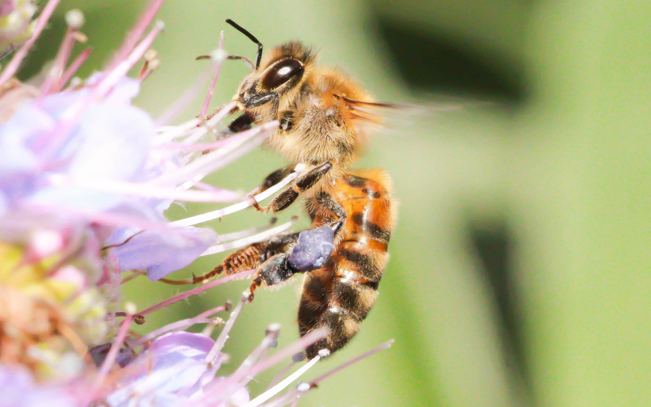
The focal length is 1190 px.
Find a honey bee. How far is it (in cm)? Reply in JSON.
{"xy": [322, 186], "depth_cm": 4.7}
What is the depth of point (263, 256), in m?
0.045
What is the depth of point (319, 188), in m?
0.047
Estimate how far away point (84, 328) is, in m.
0.035
